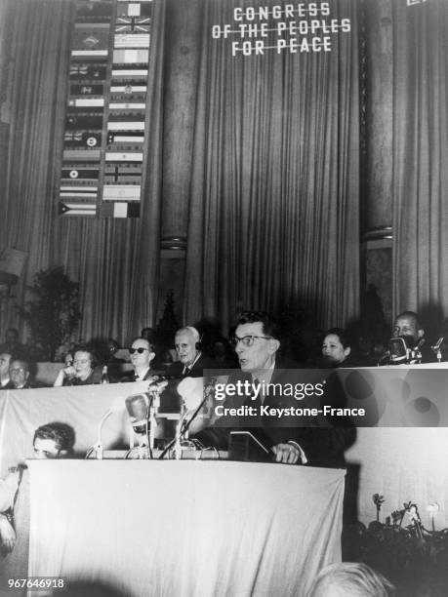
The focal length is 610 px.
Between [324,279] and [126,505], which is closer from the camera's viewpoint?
[126,505]

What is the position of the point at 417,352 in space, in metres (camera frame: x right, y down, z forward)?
(1.24, 0.35, 3.91)

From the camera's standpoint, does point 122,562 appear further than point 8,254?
No

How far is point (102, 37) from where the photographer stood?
4730 millimetres

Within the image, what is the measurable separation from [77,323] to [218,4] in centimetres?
266

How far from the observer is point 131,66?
4.80 meters

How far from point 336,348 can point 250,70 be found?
7.50 ft

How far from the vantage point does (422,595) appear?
3.18 metres

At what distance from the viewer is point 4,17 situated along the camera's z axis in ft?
15.2

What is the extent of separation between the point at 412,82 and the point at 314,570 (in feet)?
11.9

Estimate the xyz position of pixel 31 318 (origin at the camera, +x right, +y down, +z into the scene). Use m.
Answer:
(-1.48, 0.15, 4.66)

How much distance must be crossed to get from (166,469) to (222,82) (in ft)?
11.5

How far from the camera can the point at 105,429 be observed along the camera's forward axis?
3.73 meters

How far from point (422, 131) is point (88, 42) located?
2639 millimetres

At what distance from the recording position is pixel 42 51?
15.5 feet

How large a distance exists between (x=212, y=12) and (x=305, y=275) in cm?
215

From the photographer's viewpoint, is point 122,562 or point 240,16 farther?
point 240,16

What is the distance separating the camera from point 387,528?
322cm

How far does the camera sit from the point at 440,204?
4469 mm

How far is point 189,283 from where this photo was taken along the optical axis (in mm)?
5031

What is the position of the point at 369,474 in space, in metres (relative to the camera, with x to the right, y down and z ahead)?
(0.79, 0.96, 3.31)
